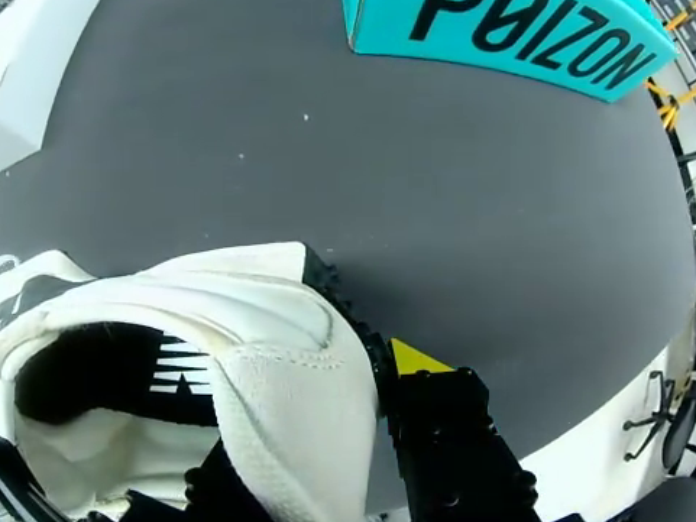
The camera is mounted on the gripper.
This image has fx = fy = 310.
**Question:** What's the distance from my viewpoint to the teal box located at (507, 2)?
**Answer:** 15.6 cm.

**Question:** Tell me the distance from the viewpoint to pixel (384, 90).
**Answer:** 23.7 cm.

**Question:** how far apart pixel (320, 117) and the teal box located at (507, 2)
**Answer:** 19.2 cm.

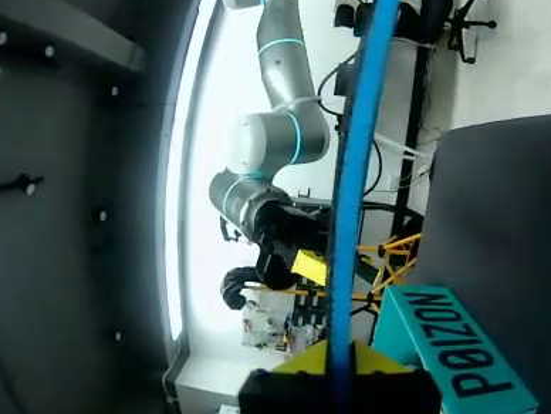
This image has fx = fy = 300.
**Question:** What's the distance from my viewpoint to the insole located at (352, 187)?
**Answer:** 7.6 cm.

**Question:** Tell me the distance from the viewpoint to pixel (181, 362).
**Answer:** 341.9 cm.

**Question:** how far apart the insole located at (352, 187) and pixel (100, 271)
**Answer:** 338.4 cm.

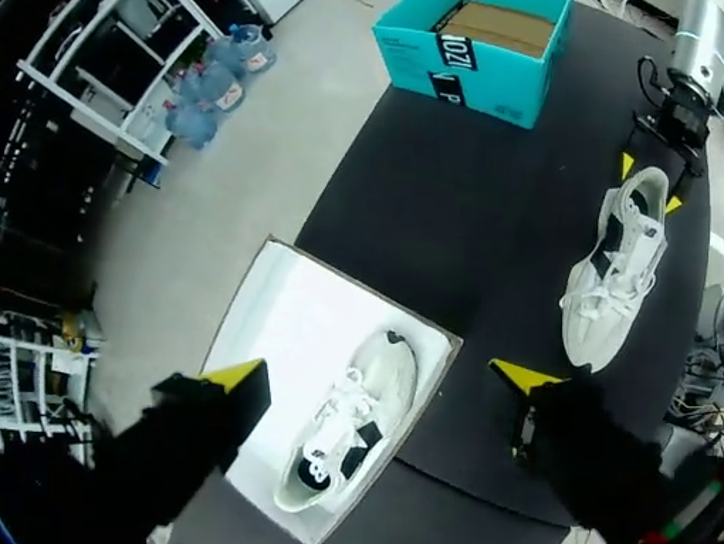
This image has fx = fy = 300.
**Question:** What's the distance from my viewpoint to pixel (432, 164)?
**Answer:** 45.4 cm.

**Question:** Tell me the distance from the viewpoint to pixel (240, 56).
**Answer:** 168.9 cm.

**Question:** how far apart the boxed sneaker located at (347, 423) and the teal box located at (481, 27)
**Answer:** 80.9 cm.

